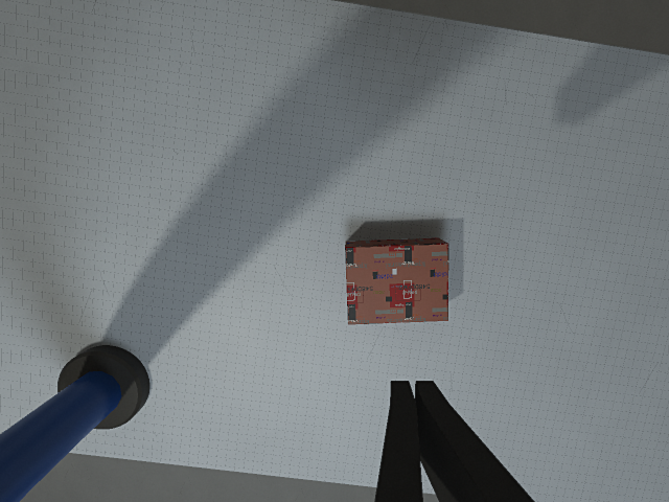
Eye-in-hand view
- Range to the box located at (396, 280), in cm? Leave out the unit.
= 38.4
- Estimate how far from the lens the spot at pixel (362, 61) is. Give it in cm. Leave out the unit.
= 39.9
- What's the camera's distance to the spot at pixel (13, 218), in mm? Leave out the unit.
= 438
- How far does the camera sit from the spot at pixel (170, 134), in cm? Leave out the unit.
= 41.8
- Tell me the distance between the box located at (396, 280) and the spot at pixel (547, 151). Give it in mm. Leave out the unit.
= 211
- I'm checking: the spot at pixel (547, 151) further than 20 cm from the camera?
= yes
